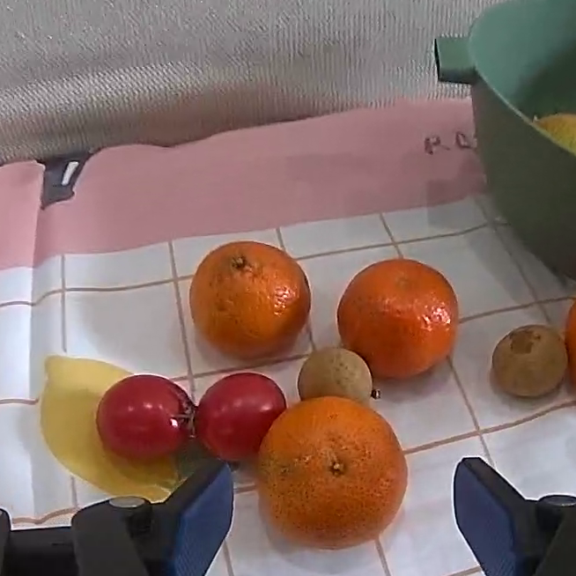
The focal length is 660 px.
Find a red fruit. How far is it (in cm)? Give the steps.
Pixel: (144, 414)
Endpoints: (138, 461), (150, 375)
Apparent size = √((150 − 138)² + (461 − 375)²) = 87 px
Real size ≈ 2.9 cm
Distance from the camera = focal length × real size ÷ apparent size = 660 × 2.9 ÷ 87 = 22.0 cm
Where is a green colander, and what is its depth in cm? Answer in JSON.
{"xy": [536, 56], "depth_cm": 33.5}
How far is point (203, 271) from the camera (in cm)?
24.2
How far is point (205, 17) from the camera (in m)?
0.342
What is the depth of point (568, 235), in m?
0.250
